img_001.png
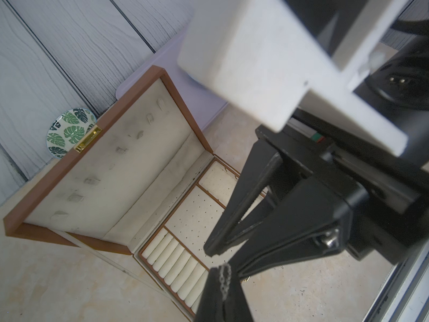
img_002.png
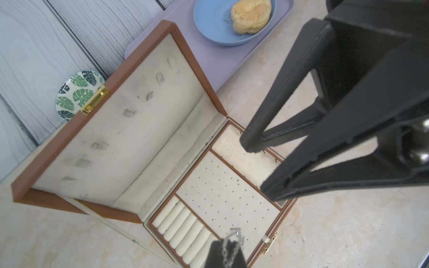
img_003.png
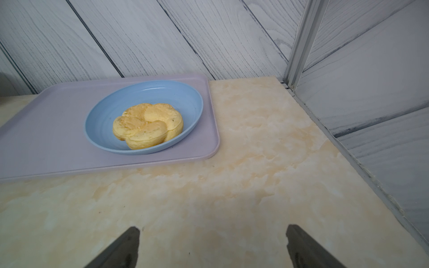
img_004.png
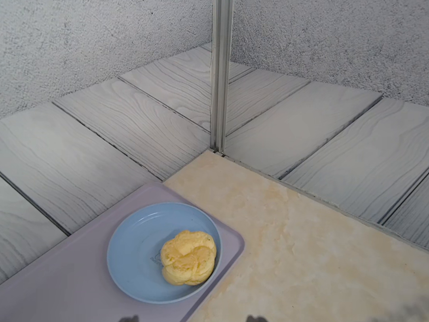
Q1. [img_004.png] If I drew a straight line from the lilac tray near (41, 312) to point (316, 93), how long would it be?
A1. About 771mm.

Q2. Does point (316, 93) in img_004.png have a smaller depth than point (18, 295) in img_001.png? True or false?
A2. False.

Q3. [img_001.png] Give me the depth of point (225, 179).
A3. About 337mm.

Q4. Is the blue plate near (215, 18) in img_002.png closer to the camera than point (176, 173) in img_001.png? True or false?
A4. False.

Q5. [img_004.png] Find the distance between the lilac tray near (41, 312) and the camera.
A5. About 360mm.

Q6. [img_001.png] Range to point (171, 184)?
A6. About 335mm.

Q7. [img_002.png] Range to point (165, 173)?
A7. About 327mm.

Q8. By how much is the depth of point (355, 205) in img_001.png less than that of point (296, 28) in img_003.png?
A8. 275mm.

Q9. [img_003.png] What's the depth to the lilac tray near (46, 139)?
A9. About 253mm.

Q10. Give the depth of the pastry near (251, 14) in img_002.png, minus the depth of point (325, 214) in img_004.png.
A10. -129mm.

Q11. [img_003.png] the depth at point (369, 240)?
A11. About 158mm.

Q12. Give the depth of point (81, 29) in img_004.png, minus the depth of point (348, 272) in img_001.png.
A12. 348mm.

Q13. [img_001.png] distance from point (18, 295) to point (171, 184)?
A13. About 382mm.

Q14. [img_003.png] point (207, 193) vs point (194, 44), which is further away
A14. Point (194, 44).

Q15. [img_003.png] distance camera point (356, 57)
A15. About 272mm.

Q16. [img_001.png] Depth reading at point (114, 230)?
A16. About 288mm.

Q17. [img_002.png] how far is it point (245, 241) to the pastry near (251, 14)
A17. About 428mm.

